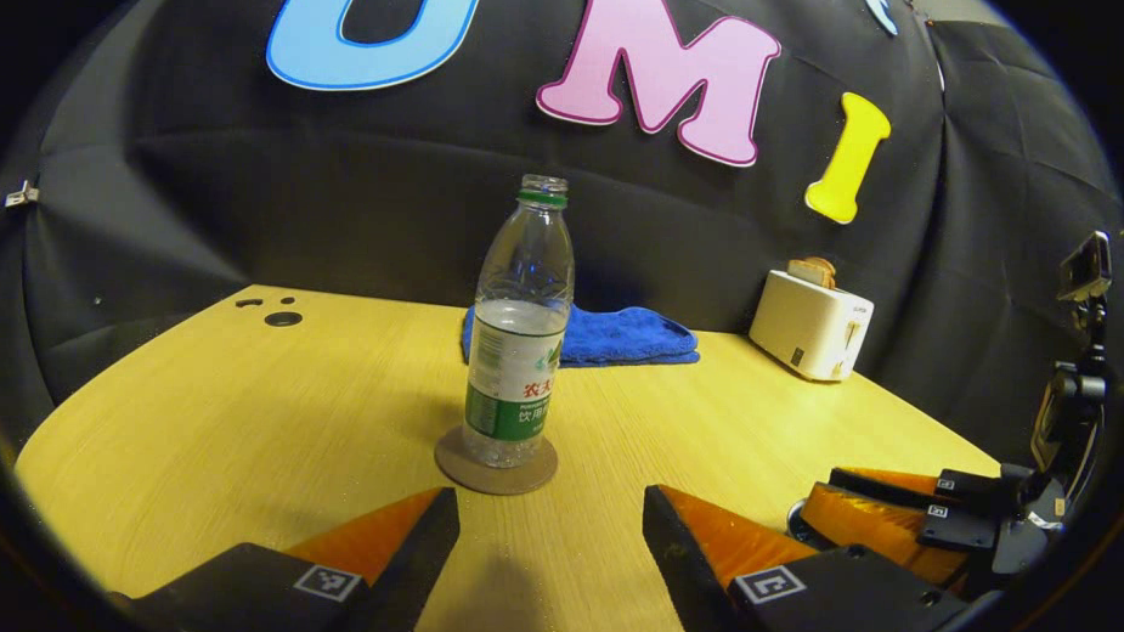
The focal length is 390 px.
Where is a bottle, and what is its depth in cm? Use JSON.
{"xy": [524, 298], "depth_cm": 10.2}
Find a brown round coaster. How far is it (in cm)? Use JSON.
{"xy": [491, 480], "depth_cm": 12.2}
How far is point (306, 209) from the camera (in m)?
0.21
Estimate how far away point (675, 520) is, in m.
0.09
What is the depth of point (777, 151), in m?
0.23
